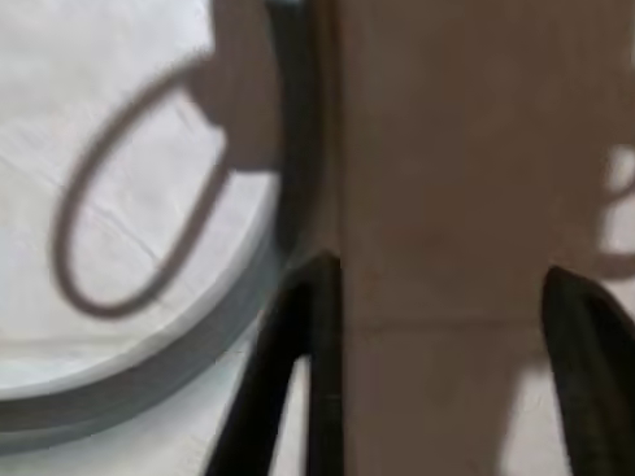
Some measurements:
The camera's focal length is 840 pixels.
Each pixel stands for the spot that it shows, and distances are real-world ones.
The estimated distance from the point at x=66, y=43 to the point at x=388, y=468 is 20.1 centimetres.
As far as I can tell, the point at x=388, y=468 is 34.2 centimetres from the camera.
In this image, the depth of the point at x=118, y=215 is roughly 29.0 centimetres.
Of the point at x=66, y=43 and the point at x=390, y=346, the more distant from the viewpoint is the point at x=390, y=346.
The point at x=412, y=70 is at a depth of 26.8 centimetres.
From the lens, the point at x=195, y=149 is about 28.0 centimetres away.
